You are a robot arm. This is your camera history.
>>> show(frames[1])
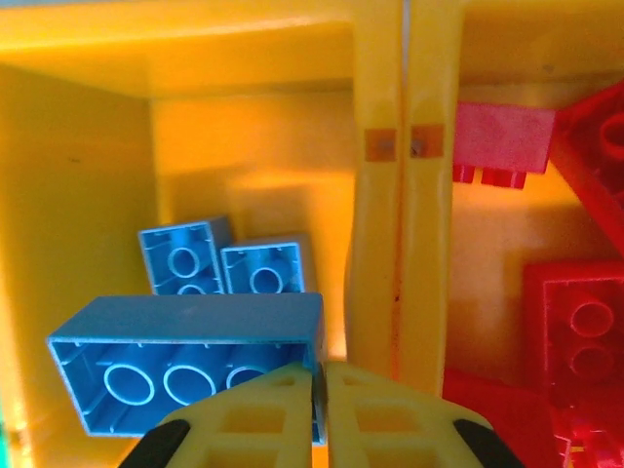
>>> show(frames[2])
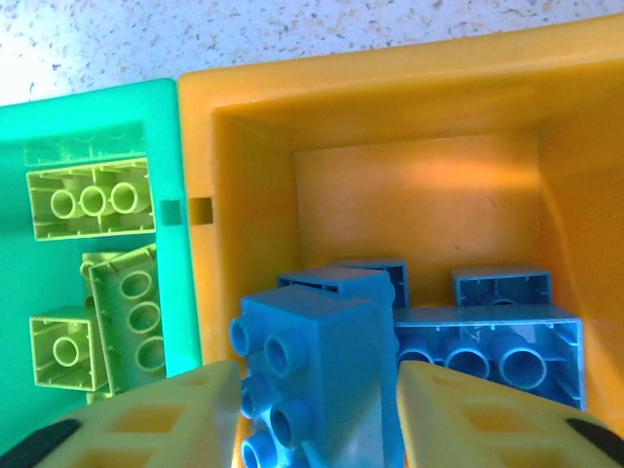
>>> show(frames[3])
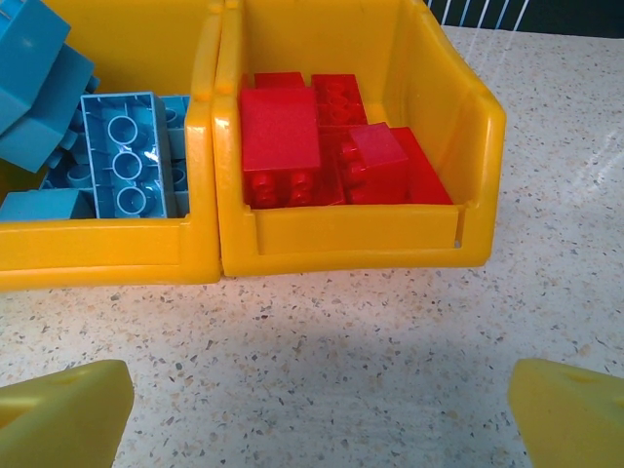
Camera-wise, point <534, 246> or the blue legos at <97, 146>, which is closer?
blue legos at <97, 146>
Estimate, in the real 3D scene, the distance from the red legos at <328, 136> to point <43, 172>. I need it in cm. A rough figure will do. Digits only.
16
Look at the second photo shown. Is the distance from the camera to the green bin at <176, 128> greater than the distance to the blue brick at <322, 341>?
Yes
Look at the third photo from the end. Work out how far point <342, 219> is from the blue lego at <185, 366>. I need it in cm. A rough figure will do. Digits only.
9
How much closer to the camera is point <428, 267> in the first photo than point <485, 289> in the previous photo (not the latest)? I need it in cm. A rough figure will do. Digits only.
5
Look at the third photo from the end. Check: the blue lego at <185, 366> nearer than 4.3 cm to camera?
No
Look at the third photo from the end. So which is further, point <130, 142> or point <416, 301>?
point <130, 142>
